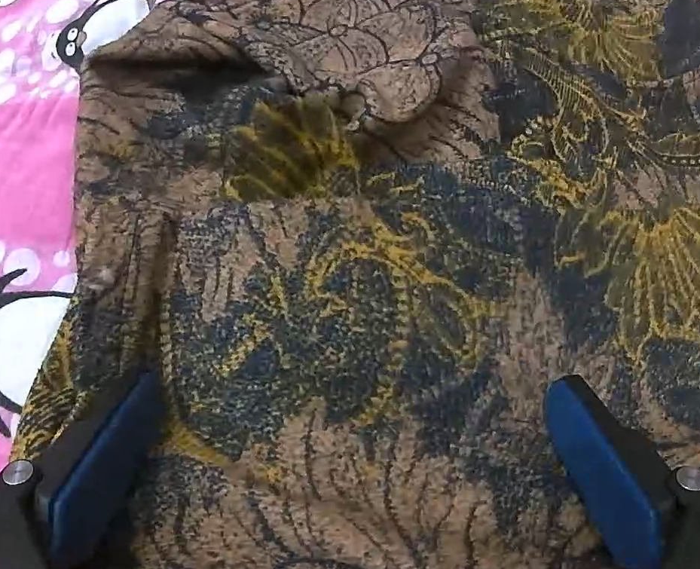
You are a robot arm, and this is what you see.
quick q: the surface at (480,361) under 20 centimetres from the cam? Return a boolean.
true
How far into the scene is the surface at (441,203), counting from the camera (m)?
0.136
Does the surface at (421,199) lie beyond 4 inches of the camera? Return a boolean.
true
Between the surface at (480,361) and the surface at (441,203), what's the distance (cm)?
5.0
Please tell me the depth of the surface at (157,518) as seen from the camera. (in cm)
8.4
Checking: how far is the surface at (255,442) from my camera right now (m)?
0.097
